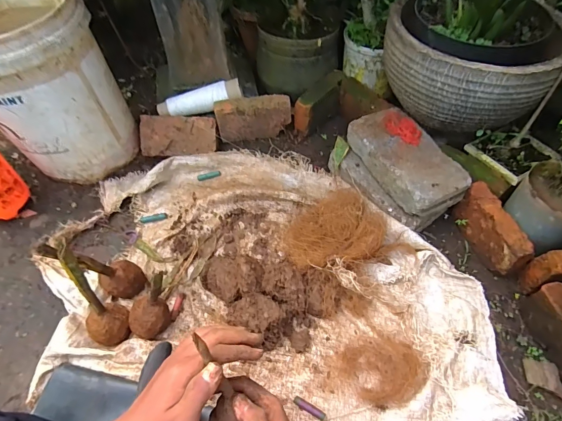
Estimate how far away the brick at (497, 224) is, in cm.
75.2
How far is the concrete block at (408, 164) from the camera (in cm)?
79.4
